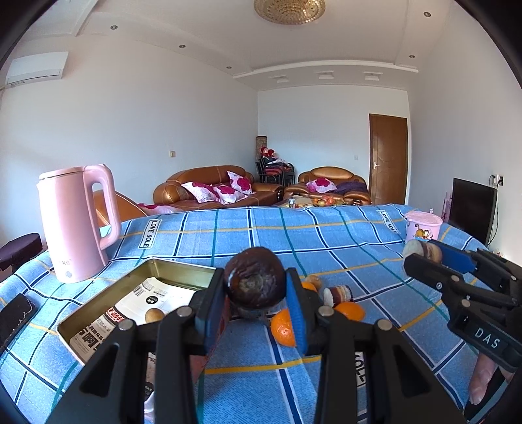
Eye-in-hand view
Q: Estimate the true distance between the dark brown round fruit @ (x=254, y=277) and the blue plaid cloth @ (x=294, y=235). (Unit: mm)
A: 337
Q: Test: the dark brown round fruit @ (x=254, y=277) width greater than 19mm?
A: Yes.
Q: From the camera, how far is the open metal tin (mm)?
A: 177
Q: From this vantage point, how far off is the blue plaid cloth (mm)?
A: 431
Q: From where this photo was taken, how far away is the small tan fruit @ (x=154, y=315) (mm)?
A: 192
Q: How far away does the dark brown round fruit @ (x=254, y=277) sit from the point where this was shot (mm)?
A: 105
